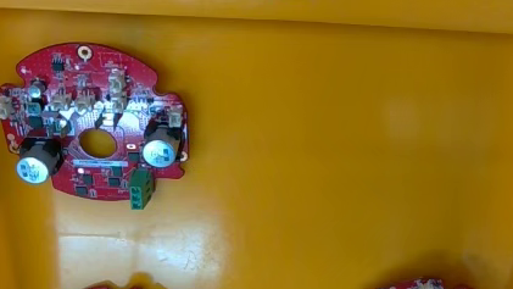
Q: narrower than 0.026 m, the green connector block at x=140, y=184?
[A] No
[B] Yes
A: [B] Yes
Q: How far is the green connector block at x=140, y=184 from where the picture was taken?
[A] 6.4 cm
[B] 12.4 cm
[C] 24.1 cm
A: [C] 24.1 cm
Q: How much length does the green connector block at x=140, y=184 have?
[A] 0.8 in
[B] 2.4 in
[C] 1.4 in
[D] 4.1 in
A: [A] 0.8 in
